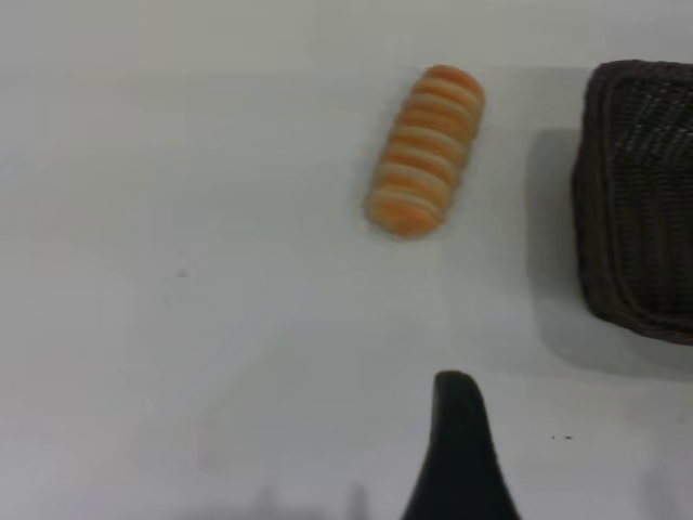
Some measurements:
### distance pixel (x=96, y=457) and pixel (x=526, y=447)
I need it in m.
~0.292 meters

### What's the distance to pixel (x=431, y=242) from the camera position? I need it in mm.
~515 millimeters

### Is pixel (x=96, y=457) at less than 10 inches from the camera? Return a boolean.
false

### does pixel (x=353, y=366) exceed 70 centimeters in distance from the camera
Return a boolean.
false

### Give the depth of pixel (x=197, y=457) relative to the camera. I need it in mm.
~449 millimeters

